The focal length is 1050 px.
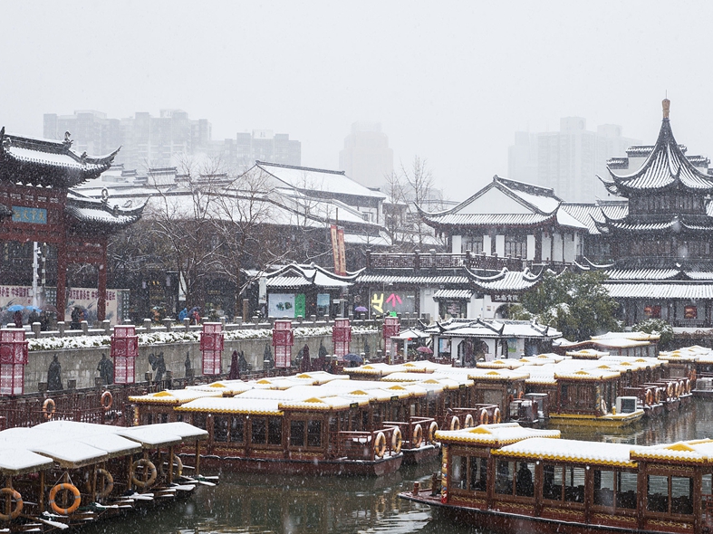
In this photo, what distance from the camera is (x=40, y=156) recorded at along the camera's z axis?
44.7 metres

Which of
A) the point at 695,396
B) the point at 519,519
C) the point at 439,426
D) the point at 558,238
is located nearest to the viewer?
the point at 519,519

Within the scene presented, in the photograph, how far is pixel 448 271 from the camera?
203 feet

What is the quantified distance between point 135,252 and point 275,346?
23277 millimetres

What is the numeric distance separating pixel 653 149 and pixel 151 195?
3563 centimetres

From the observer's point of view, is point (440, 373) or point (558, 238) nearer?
point (440, 373)

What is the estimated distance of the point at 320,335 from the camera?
5548 centimetres

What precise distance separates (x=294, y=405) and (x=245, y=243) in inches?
1484

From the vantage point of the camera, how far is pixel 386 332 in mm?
52141

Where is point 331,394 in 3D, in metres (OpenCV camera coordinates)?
(-0.69, 3.50, 28.92)

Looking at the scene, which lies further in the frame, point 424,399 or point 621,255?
point 621,255

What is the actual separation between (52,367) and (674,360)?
29.2 m

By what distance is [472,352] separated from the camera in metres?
50.1

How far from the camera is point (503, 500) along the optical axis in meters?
21.6

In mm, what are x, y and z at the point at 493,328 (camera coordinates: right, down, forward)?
(6431, 2921, 49016)

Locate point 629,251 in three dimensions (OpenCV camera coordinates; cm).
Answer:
(1927, -112, 7313)

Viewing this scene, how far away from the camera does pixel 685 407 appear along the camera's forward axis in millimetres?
45427

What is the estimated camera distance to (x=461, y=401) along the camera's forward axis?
116 ft

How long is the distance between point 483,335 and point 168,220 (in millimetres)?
23562

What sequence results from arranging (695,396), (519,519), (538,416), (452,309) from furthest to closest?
1. (452,309)
2. (695,396)
3. (538,416)
4. (519,519)

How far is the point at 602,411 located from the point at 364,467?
14693 millimetres

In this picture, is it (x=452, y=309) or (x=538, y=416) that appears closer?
(x=538, y=416)

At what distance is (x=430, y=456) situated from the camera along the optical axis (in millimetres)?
30579
